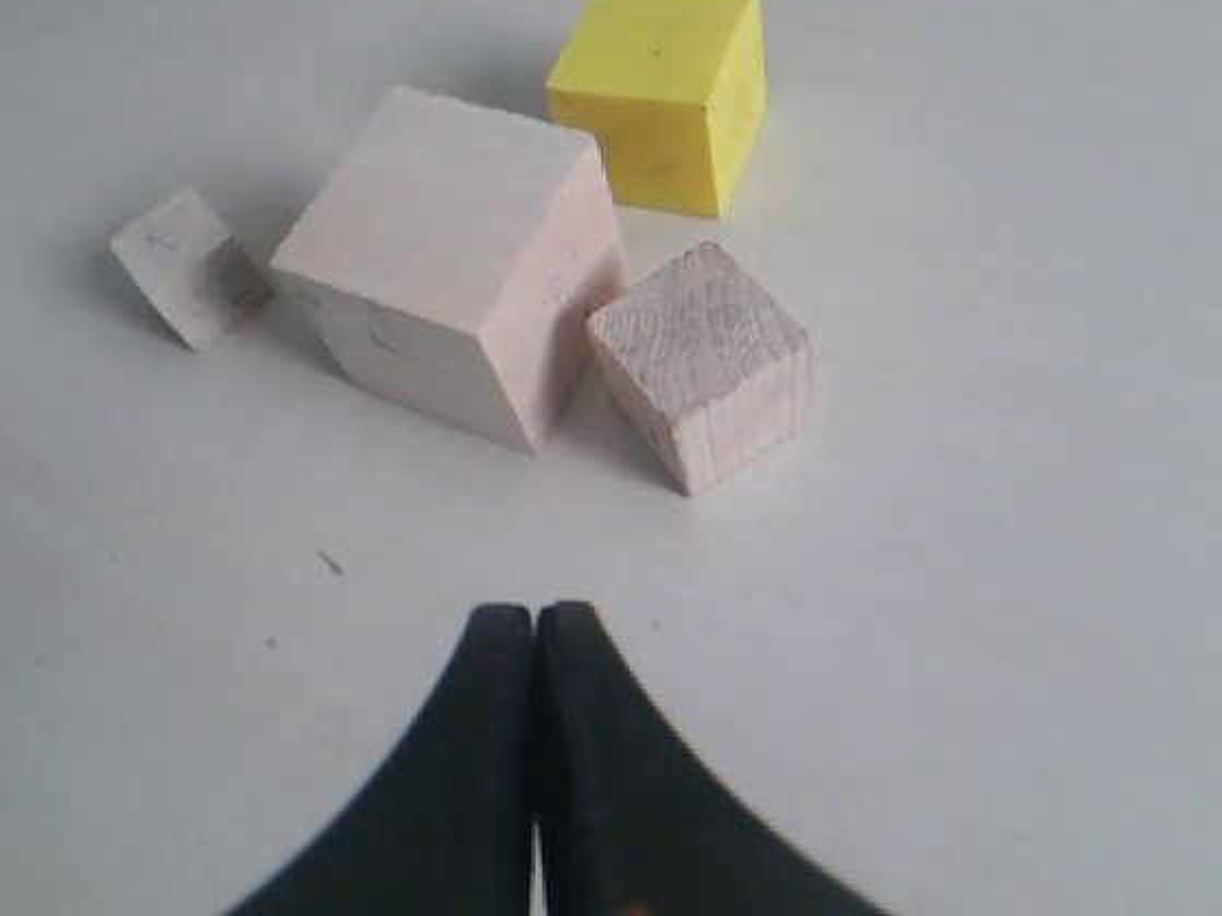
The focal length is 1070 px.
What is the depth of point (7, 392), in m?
0.46
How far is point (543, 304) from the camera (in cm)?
33.9
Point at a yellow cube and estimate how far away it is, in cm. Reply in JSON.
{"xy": [659, 75], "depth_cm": 37.0}
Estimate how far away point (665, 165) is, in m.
0.39
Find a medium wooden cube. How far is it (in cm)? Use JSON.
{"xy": [453, 256], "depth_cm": 32.7}
